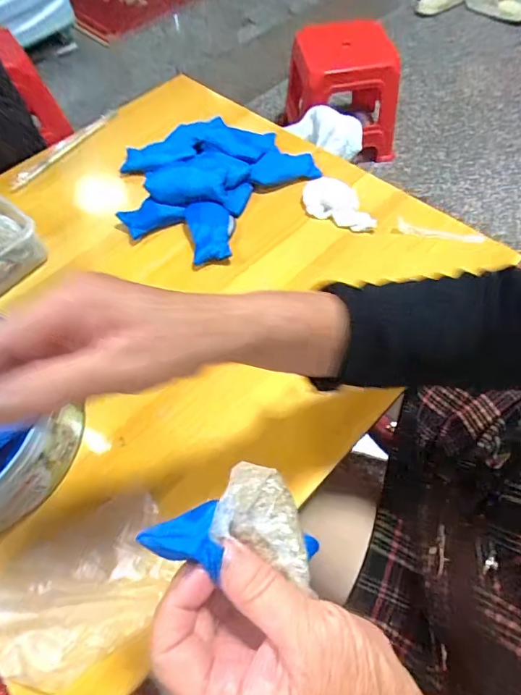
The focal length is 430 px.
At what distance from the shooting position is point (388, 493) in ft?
1.45

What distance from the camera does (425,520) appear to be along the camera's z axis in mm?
420

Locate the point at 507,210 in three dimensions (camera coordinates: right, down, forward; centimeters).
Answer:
(69.1, -38.4, 120.8)

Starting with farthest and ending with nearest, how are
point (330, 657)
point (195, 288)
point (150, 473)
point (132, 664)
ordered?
point (195, 288) > point (150, 473) > point (132, 664) > point (330, 657)

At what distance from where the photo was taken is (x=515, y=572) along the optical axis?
0.872 ft

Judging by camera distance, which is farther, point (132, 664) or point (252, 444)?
point (252, 444)

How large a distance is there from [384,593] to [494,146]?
4.721 ft

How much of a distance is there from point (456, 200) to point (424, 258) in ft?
2.92

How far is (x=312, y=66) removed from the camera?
3.985 feet

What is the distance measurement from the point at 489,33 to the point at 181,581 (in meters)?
2.21

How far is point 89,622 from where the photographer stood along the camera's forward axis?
321 millimetres

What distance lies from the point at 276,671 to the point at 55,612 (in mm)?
228

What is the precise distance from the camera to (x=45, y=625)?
1.055 feet

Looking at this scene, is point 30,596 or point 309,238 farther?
point 309,238

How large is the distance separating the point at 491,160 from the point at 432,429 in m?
1.19

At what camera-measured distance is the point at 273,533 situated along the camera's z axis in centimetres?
21.1

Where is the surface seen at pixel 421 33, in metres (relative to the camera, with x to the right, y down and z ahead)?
(0.624, -1.217, 1.674)

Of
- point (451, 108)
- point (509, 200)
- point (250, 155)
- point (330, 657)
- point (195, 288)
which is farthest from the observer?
point (451, 108)

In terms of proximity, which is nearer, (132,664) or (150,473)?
(132,664)

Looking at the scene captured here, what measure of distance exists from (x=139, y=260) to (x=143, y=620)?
0.36 m

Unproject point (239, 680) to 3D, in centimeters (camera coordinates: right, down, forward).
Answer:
(-0.9, 13.8, 17.9)

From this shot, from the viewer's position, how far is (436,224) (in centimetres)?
49.9

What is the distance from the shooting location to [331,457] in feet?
1.24
